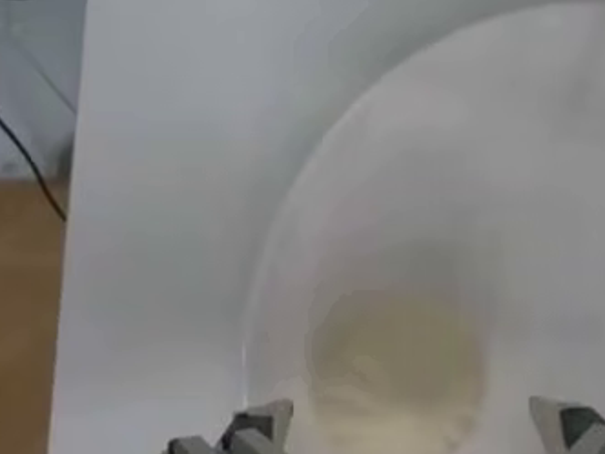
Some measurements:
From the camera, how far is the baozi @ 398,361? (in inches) 10.5
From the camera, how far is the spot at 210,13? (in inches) 11.1
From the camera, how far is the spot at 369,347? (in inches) 10.5
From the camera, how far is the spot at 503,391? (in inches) 10.4
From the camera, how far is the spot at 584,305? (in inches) 10.4
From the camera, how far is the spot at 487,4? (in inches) 10.8
